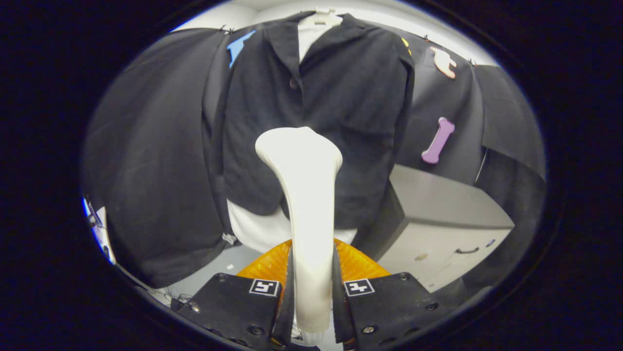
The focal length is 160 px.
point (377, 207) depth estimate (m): 0.306
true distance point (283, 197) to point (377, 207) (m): 0.197
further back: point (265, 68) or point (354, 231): point (354, 231)
